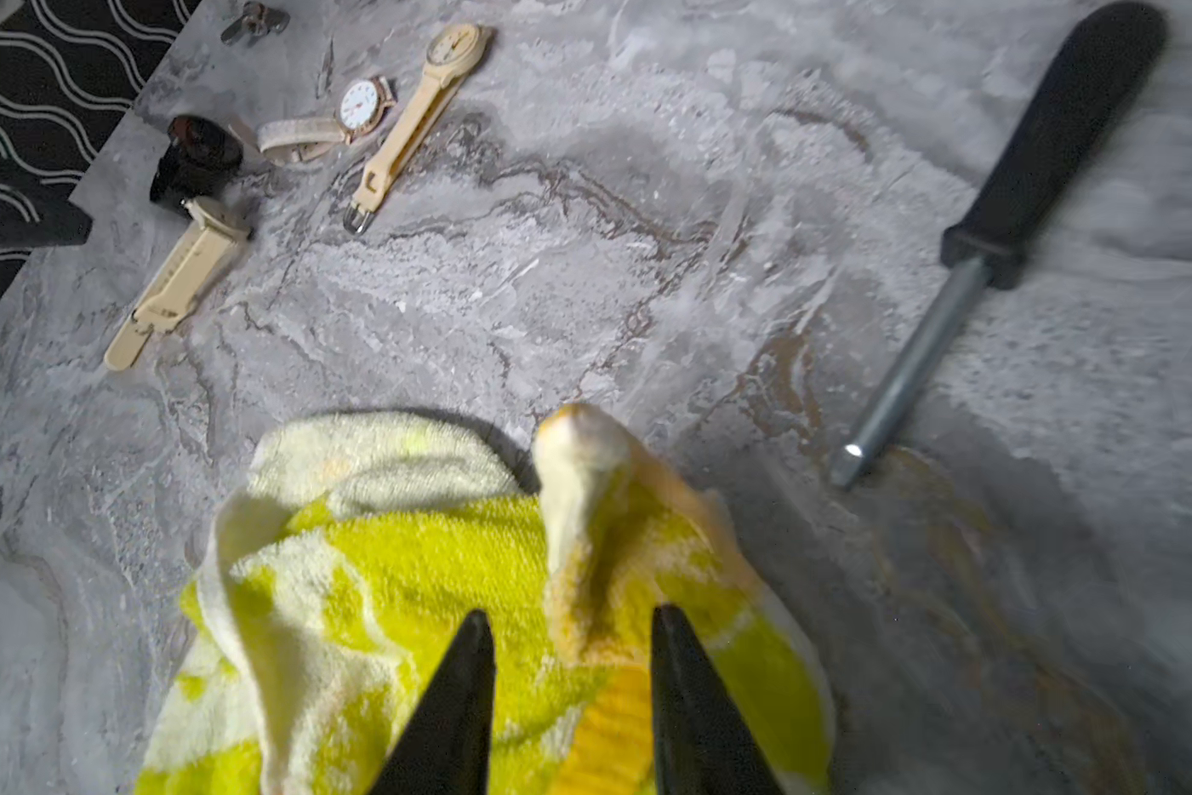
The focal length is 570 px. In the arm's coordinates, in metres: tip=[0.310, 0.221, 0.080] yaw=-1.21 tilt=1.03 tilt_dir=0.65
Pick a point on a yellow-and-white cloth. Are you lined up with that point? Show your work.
Yellow-and-white cloth: pixel (402, 569)
Going straight down, the gripper lands at: (647, 645)
Gap right in the image ≈ -0.080 m
Gap up in the image ≈ 0.018 m
Image right, in the arm's axes = (cos(yaw), sin(yaw)) = (cos(-1.21), sin(-1.21)) = (0.353, -0.936)
Image up, in the arm's axes = (-sin(yaw), cos(yaw)) = (0.936, 0.353)
Move = gap right × image right + gap up × image up = -0.080 × (0.353, -0.936) + 0.018 × (0.936, 0.353) = (-0.011, 0.081) m
Target = tip + move = (0.310, 0.221) + (-0.011, 0.081) = (0.299, 0.302) m
Length of the move = √((-0.011)² + 0.081²) = 0.082 m
Lined up (within 0.02 m)? 0.082 ≥ 0.02, so no
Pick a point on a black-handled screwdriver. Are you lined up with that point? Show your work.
Black-handled screwdriver: pixel (1056, 135)
Going straight down, the gripper lands at: (647, 645)
Gap right in the image ≈ 0.109 m
Gap up in the image ≈ 0.105 m
Image right, in the arm's axes = (cos(yaw), sin(yaw)) = (cos(-1.21), sin(-1.21)) = (0.353, -0.936)
Image up, in the arm's axes = (-sin(yaw), cos(yaw)) = (0.936, 0.353)
Move = gap right × image right + gap up × image up = 0.109 × (0.353, -0.936) + 0.105 × (0.936, 0.353) = (0.137, -0.065) m
Target = tip + move = (0.310, 0.221) + (0.137, -0.065) = (0.447, 0.156) m
Length of the move = √(0.137² + (-0.065)²) = 0.152 m
Lined up (within 0.02 m)? 0.152 ≥ 0.02, so no
